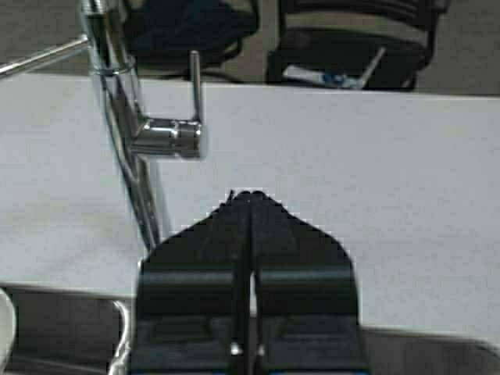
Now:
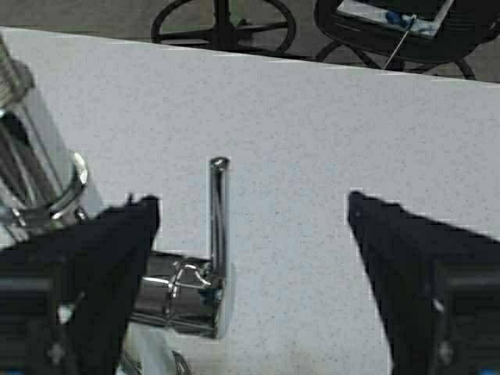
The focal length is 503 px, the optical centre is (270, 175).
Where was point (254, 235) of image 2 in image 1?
[220, 185]
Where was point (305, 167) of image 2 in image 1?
[253, 146]
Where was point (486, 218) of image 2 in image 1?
[378, 166]
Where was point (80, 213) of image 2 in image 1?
[132, 77]
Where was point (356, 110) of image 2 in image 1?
[289, 113]
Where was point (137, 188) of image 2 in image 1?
hidden
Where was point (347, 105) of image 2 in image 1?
[282, 110]
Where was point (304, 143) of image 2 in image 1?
[252, 133]
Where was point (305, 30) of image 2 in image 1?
hidden
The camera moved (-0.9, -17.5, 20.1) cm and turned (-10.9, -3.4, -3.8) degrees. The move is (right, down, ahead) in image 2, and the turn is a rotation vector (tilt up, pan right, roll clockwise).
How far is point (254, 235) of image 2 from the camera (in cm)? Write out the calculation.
Match in image 1: (220, 185)
Lens distortion: small
With the camera's turn undone = (220, 185) rotated by (10.9, 3.4, 3.8) degrees = (252, 86)
Parallax in y = 86 − 235 = -149 px
Pixels from centre = 86 − 175 = -89 px
Depth = (focal length × move down − pixels from centre × move ahead) ÷ parallax = (503 × (-17.5) − (-89) × 20.1) ÷ (-149) = (-8802.5 − (-1788.9)) ÷ (-149) = -7013.6 ÷ (-149) = 47.1 cm
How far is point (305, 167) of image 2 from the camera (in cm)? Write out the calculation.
Match in image 1: (253, 146)
Lens distortion: small
With the camera's turn undone = (253, 146) rotated by (10.9, 3.4, 3.8) degrees = (288, 48)
Parallax in y = 48 − 167 = -119 px
Pixels from centre = 48 − 175 = -127 px
Depth = (focal length × move down − pixels from centre × move ahead) ÷ parallax = (503 × (-17.5) − (-127) × 20.1) ÷ (-119) = (-8802.5 − (-2552.7)) ÷ (-119) = -6249.8 ÷ (-119) = 52.5 cm
